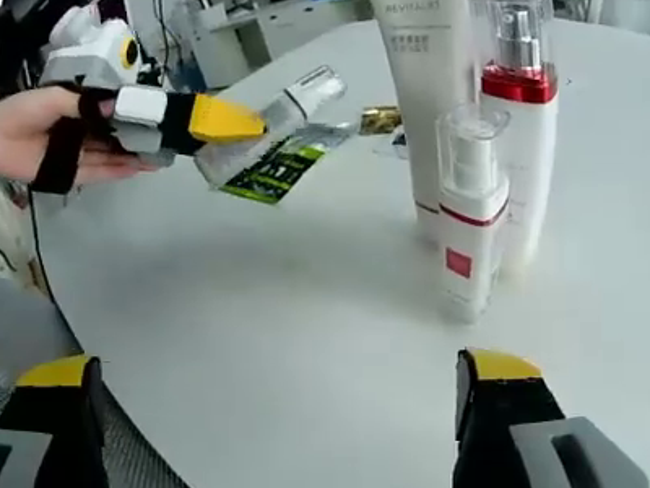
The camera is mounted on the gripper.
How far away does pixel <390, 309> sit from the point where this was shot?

217mm or so.

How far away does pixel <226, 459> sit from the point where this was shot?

163mm or so.

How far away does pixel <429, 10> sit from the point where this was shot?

135mm or so.

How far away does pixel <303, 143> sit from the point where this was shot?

405mm or so.

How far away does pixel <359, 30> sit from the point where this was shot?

901mm or so.

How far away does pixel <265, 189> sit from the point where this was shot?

354mm or so.

